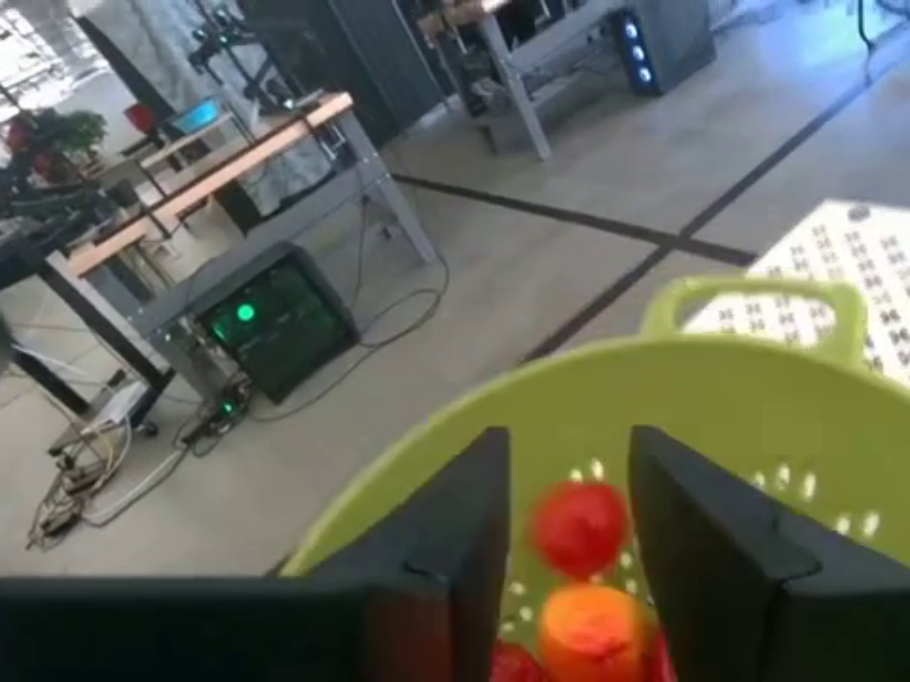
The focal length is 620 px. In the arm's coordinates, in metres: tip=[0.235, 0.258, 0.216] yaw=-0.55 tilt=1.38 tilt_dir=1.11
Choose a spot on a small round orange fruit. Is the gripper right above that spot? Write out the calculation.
Small round orange fruit: at (592, 637)
Spot straight below the gripper: below the picture
Error right in the picture ≈ -0.016 m
Error up in the picture ≈ -0.004 m
Picture right, in the arm's axes = (cos(yaw), sin(yaw)) = (cos(-0.55), sin(-0.55)) = (0.853, -0.523)
Picture up, in the arm's axes = (-sin(yaw), cos(yaw)) = (0.523, 0.853)
Move = error right × picture right + error up × picture up = -0.016 × (0.853, -0.523) + (-0.004) × (0.523, 0.853) = (-0.016, 0.005) m
Target = tip + move = (0.235, 0.258) + (-0.016, 0.005) = (0.219, 0.263) m
Distance to move = √((-0.016)² + 0.005²) = 0.017 m
Lined up (within 0.02 m)? 0.017 < 0.02, so yes
